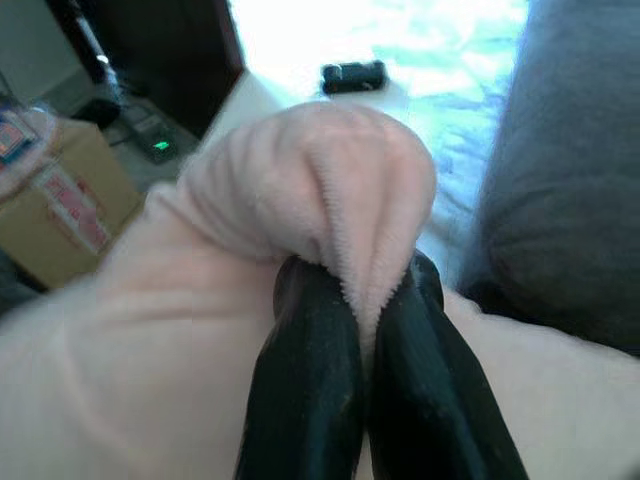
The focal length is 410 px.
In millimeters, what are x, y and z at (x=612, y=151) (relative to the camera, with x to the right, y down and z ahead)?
(189, -54, 257)

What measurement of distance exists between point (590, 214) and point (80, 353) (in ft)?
0.876

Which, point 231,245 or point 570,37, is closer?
point 231,245

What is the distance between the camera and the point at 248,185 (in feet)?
0.273

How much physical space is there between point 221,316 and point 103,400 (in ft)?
0.120

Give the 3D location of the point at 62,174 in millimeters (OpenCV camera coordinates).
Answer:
(-389, -92, 610)

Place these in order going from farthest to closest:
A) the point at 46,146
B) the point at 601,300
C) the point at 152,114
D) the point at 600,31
the point at 152,114 → the point at 46,146 → the point at 600,31 → the point at 601,300

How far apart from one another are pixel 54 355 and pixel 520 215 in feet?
0.873

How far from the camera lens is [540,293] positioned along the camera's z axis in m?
0.250

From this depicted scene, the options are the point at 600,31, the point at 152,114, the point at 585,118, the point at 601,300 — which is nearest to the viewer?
the point at 601,300

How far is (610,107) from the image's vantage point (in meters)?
0.281

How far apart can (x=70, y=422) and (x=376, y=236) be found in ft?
0.315

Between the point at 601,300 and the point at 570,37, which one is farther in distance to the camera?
the point at 570,37

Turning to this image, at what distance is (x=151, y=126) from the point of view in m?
1.115

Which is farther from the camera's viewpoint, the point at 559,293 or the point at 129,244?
the point at 559,293

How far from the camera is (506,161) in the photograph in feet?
1.046

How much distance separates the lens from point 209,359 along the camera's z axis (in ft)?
0.360

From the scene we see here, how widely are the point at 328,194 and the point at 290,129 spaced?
20 millimetres

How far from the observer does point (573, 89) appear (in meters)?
0.309

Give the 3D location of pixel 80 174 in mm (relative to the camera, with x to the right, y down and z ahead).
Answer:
(-378, -97, 637)

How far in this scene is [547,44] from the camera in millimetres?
383

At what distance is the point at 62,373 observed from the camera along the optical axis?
4.30 inches
